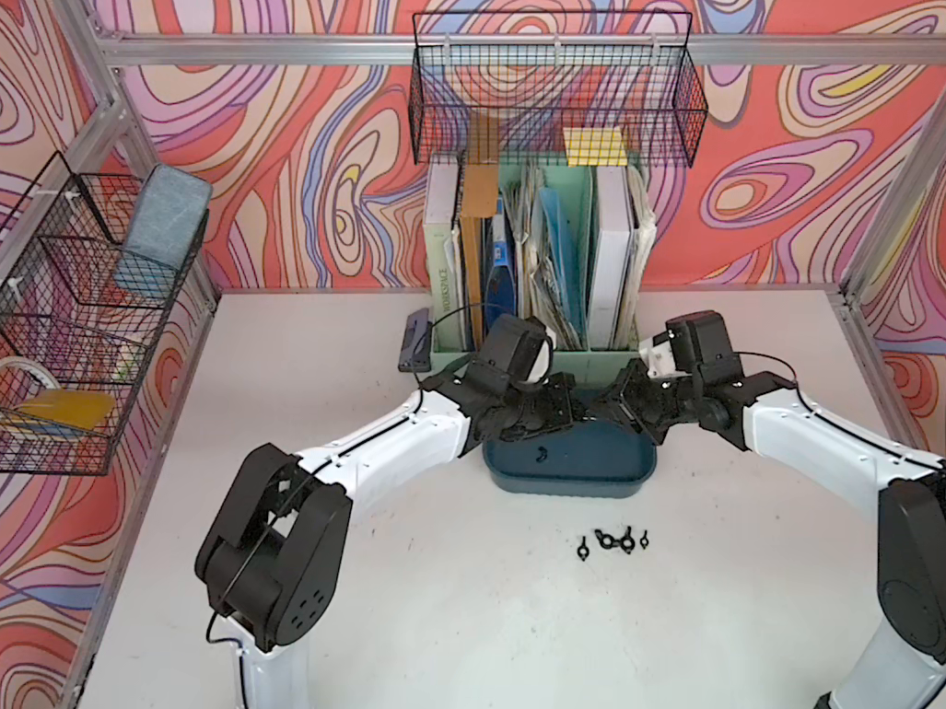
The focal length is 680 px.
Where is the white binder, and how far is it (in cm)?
(612, 229), 93.7 cm
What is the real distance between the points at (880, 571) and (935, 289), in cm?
69.2
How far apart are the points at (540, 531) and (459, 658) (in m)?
0.197
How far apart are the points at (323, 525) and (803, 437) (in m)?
0.415
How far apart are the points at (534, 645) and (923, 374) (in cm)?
75.0
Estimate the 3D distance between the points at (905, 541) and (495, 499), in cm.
58.1
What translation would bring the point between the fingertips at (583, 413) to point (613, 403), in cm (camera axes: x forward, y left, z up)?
-8.5, -2.6, 2.0
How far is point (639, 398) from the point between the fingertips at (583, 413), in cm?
10.3
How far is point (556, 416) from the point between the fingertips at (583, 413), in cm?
10.3
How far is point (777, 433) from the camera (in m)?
0.627
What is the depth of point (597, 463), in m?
0.996
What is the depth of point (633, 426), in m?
0.845
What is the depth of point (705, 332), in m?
0.733
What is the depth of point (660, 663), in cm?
83.1
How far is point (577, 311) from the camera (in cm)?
111.4
